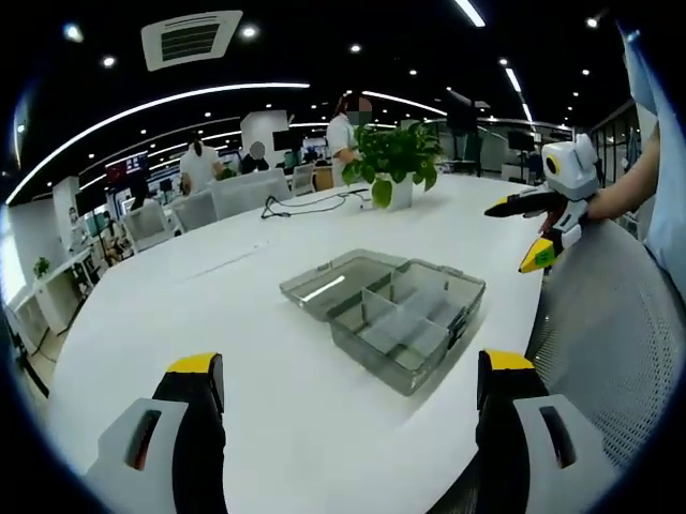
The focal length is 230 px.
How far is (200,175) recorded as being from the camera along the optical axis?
1.777 metres

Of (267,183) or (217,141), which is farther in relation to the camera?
(217,141)

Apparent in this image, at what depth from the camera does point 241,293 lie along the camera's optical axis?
364mm

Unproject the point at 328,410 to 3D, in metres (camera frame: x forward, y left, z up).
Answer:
(0.169, 0.018, -0.139)

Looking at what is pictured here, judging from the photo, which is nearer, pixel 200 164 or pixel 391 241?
pixel 391 241

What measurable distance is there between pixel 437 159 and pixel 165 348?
0.873 m

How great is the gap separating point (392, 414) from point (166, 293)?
0.499m

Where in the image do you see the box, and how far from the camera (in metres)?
(391, 311), 0.228 metres

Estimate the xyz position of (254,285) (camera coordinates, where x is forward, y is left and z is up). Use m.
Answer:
(0.387, 0.172, -0.053)

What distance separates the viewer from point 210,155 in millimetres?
1803

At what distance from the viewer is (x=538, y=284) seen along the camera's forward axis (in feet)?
0.924

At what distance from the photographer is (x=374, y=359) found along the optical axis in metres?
0.183

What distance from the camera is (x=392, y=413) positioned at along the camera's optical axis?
6.29 inches

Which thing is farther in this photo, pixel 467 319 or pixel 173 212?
pixel 173 212

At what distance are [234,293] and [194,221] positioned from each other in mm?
1563

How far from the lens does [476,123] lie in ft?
5.390

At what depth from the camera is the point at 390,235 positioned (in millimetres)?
543

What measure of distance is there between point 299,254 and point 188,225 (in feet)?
5.158
